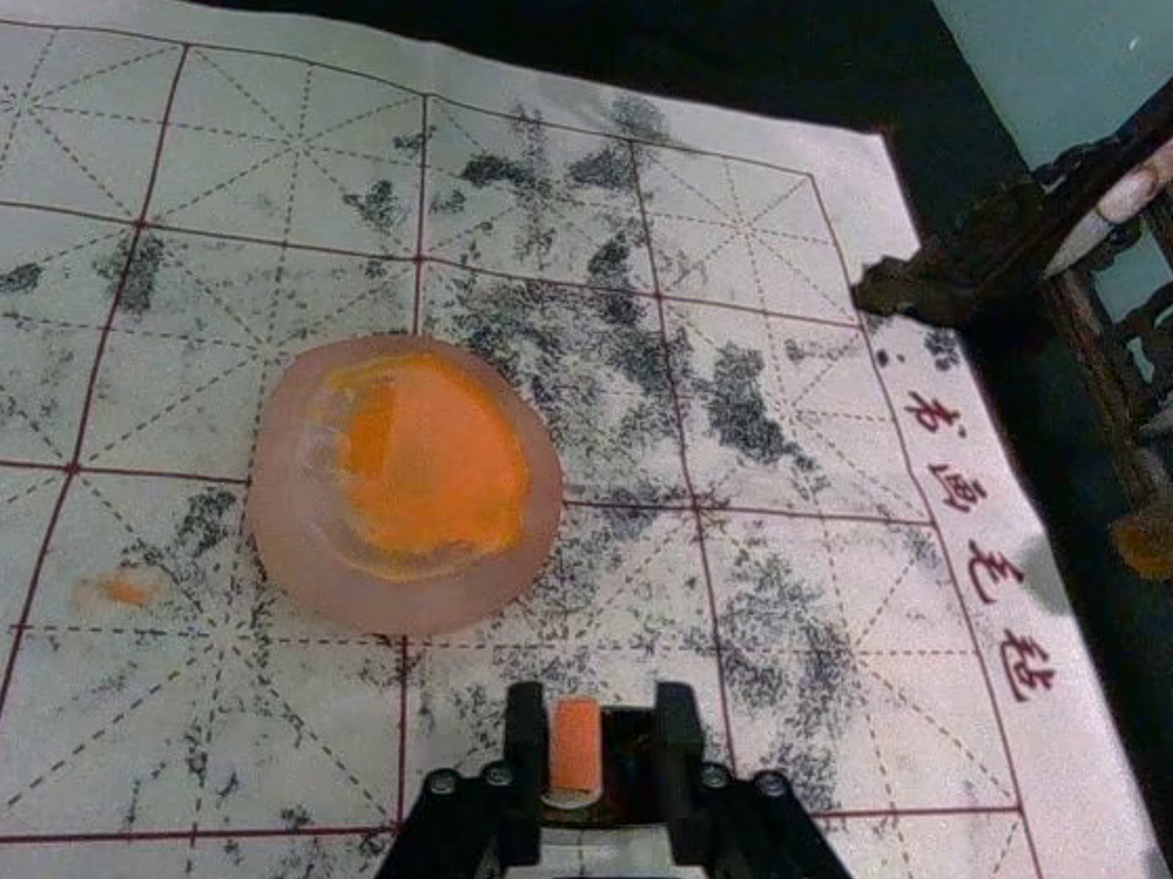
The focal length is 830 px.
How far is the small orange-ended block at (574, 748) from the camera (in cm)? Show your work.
Real size ≈ 1.9 cm
Edges: (574, 697), (574, 804)
Apparent size = 804 - 697 = 107 px
Distance from the camera = focal length · real size / apparent size = 830 · 1.9 / 107 = 14.7 cm
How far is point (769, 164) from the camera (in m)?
0.410
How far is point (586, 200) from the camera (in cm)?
36.0
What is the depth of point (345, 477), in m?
0.248
